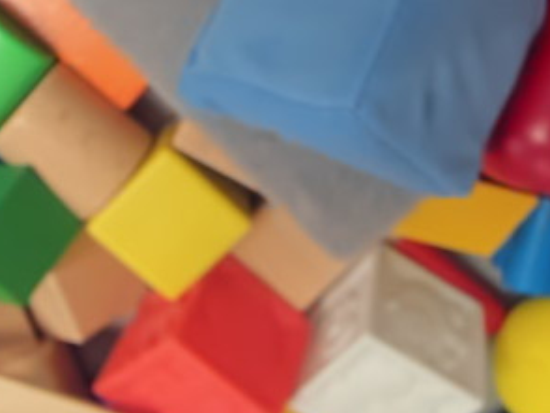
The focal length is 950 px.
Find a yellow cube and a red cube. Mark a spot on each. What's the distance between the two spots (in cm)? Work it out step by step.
Yellow cube: at (171, 215), depth ≈ 34.7 cm
Red cube: at (204, 354), depth ≈ 34.4 cm
Gap in the image plane ≈ 5.2 cm
Depth gap = 34.7 - 34.4 = 0.3 cm
Total distance = √(gap in the image plane² + depth gap²) = √(5.2² + 0.3²) = 5.2 cm
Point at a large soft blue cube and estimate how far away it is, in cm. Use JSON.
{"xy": [365, 6], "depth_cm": 24.8}
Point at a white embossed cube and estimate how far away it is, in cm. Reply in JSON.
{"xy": [391, 354], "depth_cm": 34.7}
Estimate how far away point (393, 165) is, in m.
0.269
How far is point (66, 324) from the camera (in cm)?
38.1
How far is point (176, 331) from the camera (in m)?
0.341
